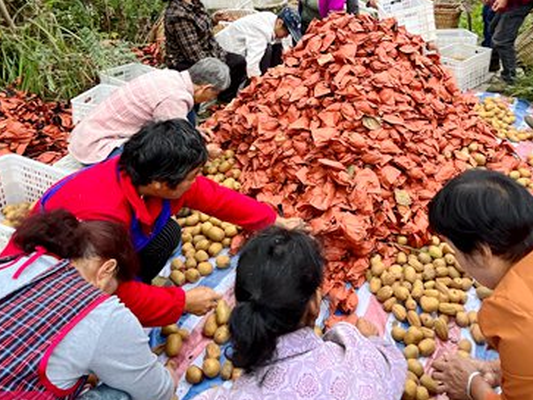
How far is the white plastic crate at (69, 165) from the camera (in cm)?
292.8
